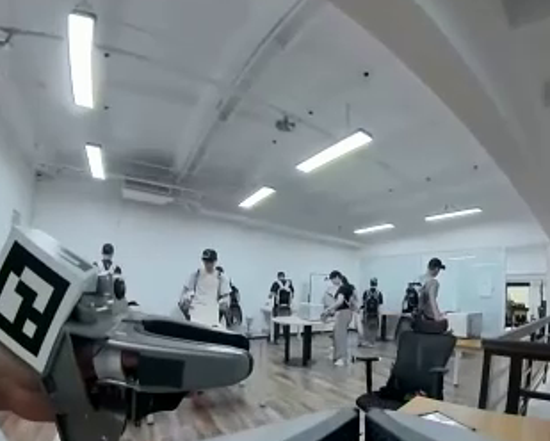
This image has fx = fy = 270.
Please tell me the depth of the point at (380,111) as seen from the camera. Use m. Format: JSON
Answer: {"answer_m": 3.537}
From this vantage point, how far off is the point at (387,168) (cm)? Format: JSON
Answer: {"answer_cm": 466.7}
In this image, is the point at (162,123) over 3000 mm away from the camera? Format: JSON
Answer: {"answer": true}
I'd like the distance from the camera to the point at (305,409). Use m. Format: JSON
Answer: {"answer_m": 2.388}
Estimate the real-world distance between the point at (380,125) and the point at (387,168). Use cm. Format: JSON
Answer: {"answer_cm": 108.8}
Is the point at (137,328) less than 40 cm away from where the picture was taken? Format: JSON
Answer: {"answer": true}
